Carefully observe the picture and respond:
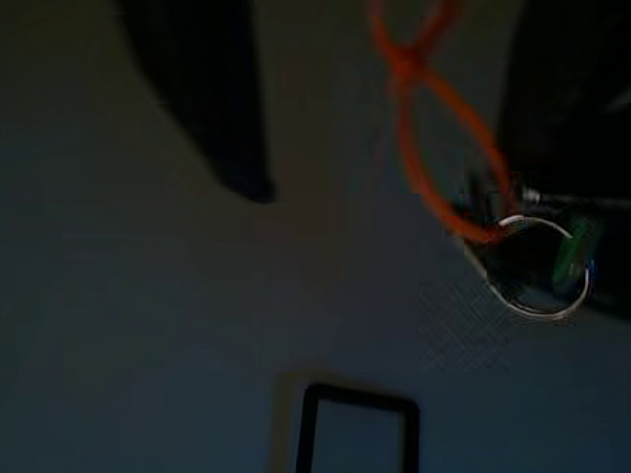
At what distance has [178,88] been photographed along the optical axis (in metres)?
0.080

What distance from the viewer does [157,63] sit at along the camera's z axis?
0.250 ft

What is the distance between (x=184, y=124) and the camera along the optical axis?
86 mm

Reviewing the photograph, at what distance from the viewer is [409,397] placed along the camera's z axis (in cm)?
23.2

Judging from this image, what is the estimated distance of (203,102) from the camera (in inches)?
3.25

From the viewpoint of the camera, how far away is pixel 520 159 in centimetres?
9.1

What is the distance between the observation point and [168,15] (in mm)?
72

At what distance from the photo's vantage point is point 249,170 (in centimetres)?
9.7
